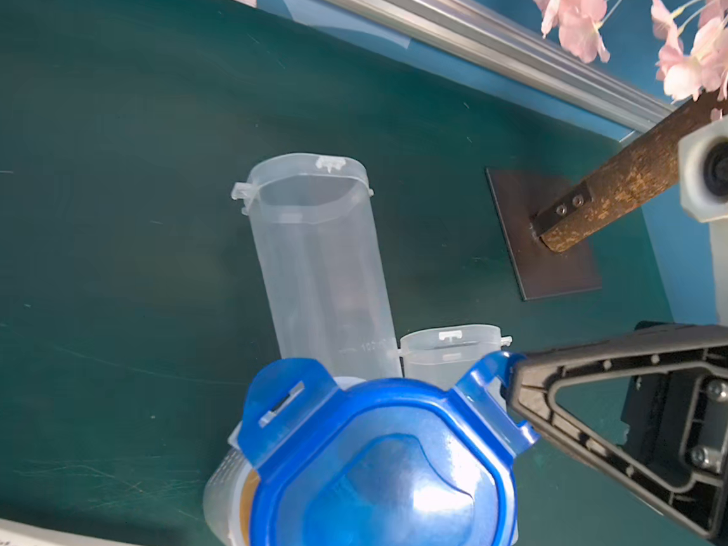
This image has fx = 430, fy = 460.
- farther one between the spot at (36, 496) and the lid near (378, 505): the spot at (36, 496)
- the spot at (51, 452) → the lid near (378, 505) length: 20 centimeters
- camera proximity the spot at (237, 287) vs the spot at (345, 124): the spot at (237, 287)
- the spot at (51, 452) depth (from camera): 24 centimeters
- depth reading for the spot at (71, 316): 27 centimeters
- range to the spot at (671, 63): 26 centimeters
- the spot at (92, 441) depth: 25 centimeters
